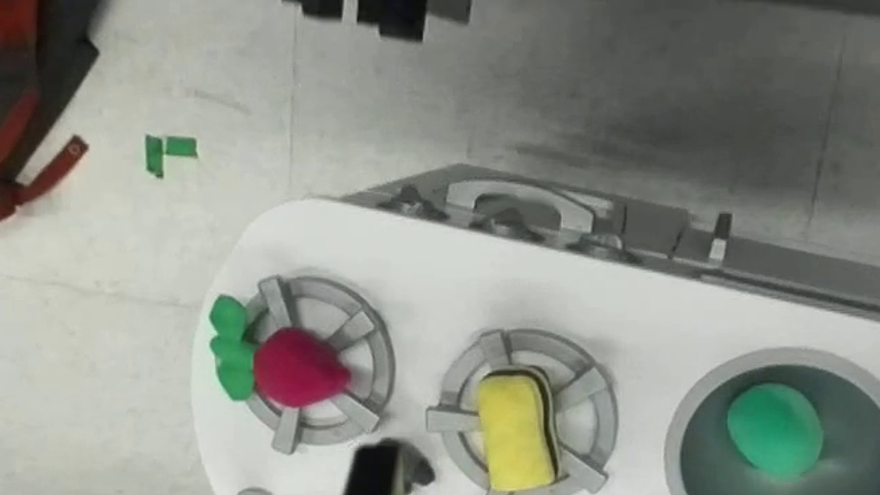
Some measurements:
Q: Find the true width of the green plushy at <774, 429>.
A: 69 mm
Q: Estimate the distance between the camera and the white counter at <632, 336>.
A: 681 mm
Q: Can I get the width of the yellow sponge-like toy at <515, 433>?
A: 46 mm
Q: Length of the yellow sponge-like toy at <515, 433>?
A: 82 mm
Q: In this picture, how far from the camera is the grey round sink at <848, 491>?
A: 669 mm
